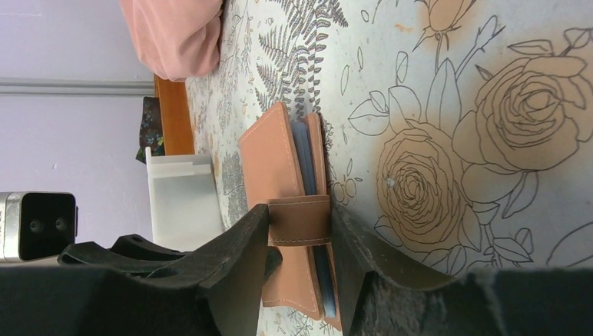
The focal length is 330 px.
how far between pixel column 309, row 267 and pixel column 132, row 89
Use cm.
86.2 cm.

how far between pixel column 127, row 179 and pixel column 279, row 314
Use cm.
68.7 cm.

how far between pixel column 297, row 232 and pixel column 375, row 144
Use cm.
5.1 cm.

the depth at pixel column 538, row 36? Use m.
0.071 m.

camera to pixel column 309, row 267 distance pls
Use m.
0.154 m.

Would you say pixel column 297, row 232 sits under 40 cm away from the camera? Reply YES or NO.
YES.

